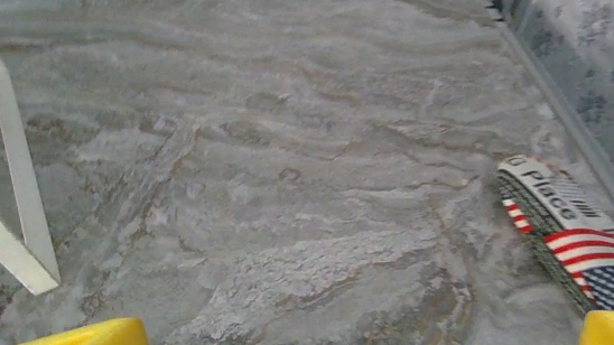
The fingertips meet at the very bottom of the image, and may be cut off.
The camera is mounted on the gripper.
The off-center distance of the flag-print packet from the gripper centerline is 12.1 cm right.
Along the tool axis, the flag-print packet sits beyond the tool tip by 14.0 cm.
